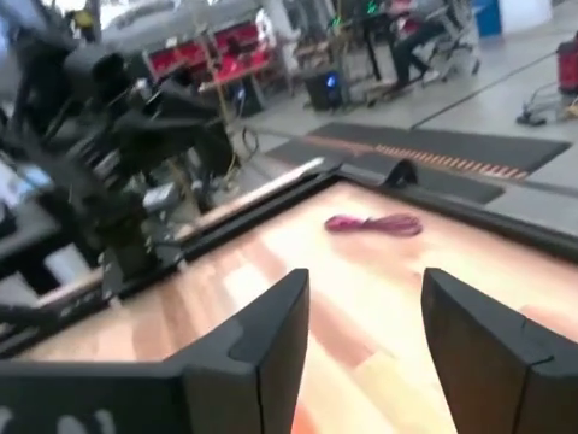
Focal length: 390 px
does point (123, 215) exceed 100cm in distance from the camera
No

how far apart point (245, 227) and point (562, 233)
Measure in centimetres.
Approx. 48.1cm

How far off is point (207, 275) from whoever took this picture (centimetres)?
Approx. 60.1cm

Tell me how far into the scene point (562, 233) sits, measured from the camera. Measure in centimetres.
Approx. 35.8cm

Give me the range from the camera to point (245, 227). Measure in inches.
Approx. 27.4in

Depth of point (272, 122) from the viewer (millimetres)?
Approx. 5225mm

